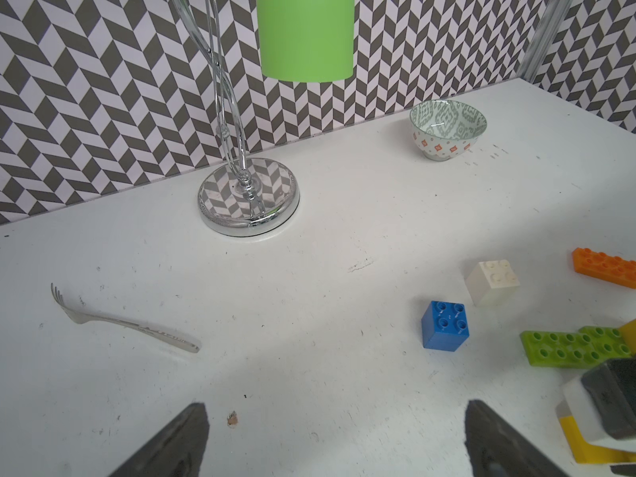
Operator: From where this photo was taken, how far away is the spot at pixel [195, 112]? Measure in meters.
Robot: 0.411 meters.
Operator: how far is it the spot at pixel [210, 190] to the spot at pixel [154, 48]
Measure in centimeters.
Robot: 17.3 centimeters.
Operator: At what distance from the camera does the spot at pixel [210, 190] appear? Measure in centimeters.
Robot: 37.6 centimeters.
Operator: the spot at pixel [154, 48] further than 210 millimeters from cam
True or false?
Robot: True.
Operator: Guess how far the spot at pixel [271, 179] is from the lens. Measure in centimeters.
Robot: 38.5 centimeters.
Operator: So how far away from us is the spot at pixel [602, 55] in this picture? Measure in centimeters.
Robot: 56.6 centimeters.
